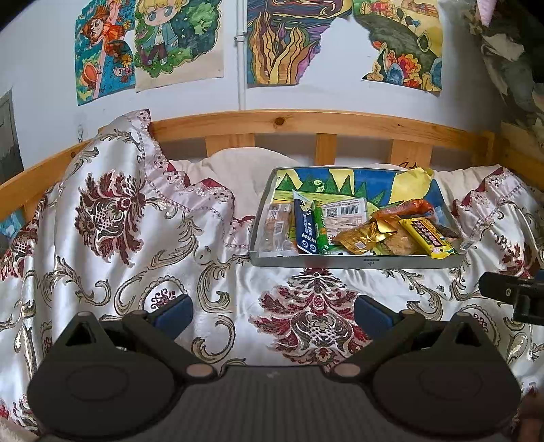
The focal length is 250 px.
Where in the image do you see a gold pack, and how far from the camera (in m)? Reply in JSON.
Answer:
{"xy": [363, 236], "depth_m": 0.366}

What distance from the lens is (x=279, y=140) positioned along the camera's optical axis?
55.5cm

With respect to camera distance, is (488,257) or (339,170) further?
(339,170)

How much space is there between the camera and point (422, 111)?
0.52 meters

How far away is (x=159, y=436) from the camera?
1.43 inches

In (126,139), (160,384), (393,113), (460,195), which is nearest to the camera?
(160,384)

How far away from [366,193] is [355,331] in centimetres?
31.1

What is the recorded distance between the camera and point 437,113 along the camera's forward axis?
0.52m

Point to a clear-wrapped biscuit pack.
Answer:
[277, 227]

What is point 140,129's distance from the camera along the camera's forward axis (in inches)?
18.36

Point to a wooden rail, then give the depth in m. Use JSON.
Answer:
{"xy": [306, 122], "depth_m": 0.516}

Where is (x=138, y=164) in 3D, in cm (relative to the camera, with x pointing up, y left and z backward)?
(13.6, 25.4, -41.2)

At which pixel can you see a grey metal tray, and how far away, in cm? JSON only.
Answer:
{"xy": [357, 261], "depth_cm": 35.0}

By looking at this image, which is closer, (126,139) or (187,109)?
(126,139)

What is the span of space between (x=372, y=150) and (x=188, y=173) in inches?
16.90

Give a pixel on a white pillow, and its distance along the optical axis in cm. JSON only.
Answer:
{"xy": [238, 173], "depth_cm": 51.3}

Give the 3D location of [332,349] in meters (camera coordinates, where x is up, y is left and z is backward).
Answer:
(-0.127, -0.066, -0.258)

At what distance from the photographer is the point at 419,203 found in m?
0.36

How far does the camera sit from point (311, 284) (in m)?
0.33

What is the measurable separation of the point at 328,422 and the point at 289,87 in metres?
0.63

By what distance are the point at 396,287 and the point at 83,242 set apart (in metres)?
0.43

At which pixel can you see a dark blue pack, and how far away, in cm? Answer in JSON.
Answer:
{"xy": [306, 226], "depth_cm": 40.2}

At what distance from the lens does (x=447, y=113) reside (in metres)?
0.51
